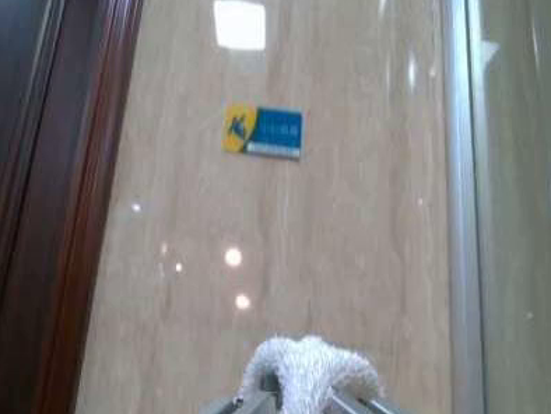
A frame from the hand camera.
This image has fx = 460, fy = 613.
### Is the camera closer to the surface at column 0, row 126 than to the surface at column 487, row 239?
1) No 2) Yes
1)

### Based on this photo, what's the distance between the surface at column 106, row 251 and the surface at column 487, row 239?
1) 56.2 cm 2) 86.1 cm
1)

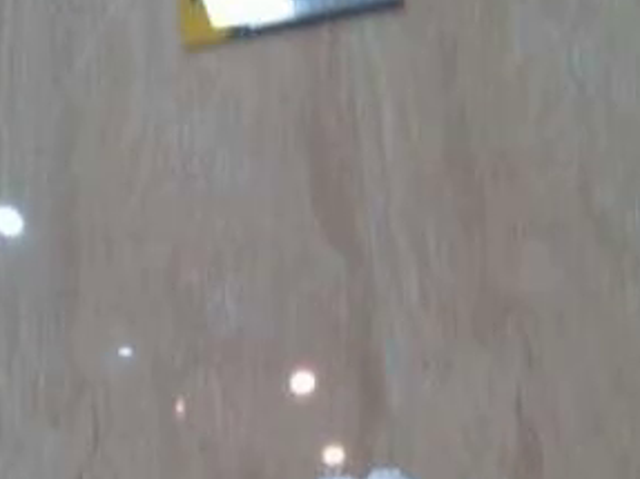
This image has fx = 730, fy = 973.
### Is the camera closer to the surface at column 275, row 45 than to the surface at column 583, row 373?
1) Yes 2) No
2)

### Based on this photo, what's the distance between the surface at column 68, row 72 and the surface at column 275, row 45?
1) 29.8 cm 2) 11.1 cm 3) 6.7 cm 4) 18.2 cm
2)

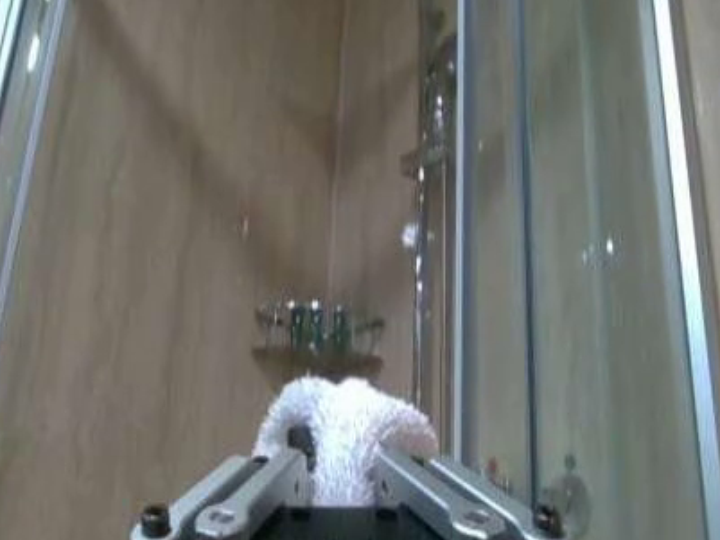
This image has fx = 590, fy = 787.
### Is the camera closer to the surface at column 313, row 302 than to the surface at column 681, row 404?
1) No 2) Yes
1)

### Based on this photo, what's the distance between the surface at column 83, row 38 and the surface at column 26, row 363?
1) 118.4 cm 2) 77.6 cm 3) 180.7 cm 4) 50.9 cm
4)

